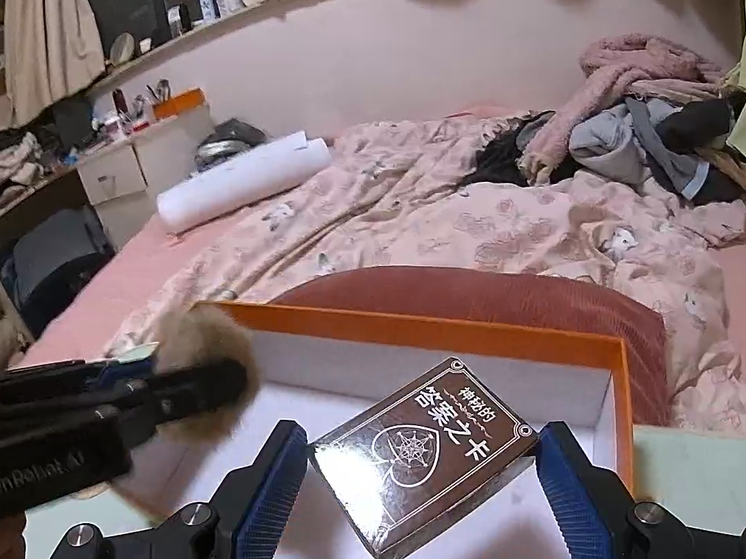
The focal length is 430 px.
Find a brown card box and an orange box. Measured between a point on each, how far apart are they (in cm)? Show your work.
Brown card box: pixel (428, 460), depth ≈ 12.1 cm
Orange box: pixel (621, 411), depth ≈ 16.1 cm
Difference across the image ≈ 8.1 cm
Depth difference = 16.1 - 12.1 = 4.0 cm
Total distance = sqrt(difference across the image^2 + depth difference^2) = sqrt(8.1^2 + 4.0^2) = 9.0 cm
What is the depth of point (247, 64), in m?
1.16
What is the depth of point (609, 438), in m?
0.17
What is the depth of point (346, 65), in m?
1.11
